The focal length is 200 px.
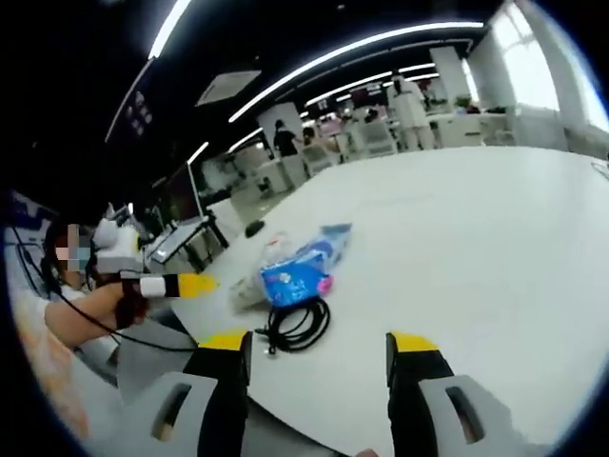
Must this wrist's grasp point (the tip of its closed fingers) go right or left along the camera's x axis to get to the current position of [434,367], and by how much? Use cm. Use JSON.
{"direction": "right", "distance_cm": 3.8}

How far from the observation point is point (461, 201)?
16.29 inches

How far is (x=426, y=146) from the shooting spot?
7.577 feet

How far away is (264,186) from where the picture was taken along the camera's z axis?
4602mm

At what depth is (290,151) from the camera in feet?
11.514

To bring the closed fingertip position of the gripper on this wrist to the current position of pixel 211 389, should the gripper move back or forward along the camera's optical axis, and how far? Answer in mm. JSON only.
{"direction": "back", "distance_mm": 77}

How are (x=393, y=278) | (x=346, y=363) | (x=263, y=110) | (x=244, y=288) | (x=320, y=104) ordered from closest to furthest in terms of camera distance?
(x=346, y=363) → (x=393, y=278) → (x=244, y=288) → (x=320, y=104) → (x=263, y=110)

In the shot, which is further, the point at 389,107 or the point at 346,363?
the point at 389,107

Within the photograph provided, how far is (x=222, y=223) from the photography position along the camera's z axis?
203.2 cm

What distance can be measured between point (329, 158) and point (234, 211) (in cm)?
155.5

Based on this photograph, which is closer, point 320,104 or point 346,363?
point 346,363

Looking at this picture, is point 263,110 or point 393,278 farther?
point 263,110

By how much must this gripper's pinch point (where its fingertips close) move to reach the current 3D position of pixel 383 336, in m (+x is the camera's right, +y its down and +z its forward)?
(0.083, 0.080, 0.114)

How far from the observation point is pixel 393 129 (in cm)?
246.4

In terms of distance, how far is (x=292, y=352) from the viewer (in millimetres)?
273

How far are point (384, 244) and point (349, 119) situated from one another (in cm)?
380.2

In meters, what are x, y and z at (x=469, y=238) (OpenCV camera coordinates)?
(0.305, 0.001, 0.310)

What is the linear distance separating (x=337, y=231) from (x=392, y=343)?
0.413 meters

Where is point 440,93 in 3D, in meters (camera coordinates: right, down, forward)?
(3.256, -3.734, 3.430)

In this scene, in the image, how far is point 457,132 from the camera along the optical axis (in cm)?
217.2

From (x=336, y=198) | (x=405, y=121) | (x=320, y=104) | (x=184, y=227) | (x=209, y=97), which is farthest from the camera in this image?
(x=320, y=104)

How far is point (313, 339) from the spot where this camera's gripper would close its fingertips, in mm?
177

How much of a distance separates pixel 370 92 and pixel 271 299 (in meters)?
3.495

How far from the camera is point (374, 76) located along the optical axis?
404.9 cm

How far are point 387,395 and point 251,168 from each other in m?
5.737

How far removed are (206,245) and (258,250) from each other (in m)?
1.589

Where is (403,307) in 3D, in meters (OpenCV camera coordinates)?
(0.134, 0.103, 0.267)
